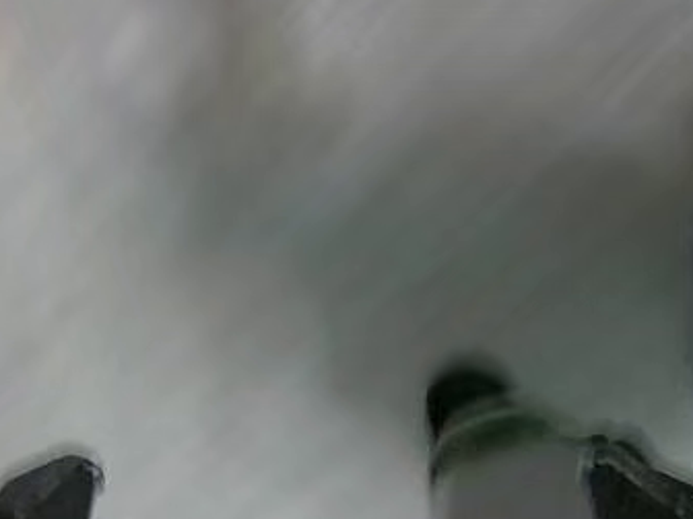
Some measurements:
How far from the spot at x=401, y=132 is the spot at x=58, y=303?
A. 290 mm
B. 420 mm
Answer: A
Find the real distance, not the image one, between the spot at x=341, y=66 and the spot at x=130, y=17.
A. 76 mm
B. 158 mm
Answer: B
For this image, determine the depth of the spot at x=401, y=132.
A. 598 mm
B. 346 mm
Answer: A
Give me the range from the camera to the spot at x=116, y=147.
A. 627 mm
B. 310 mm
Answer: A
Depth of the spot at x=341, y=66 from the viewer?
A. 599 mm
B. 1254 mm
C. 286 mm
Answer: A
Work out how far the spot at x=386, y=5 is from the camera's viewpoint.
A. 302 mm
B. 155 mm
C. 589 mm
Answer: C
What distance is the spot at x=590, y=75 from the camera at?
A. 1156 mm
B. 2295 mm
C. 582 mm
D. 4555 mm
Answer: C
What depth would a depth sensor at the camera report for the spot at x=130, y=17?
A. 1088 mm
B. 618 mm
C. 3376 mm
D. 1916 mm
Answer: B
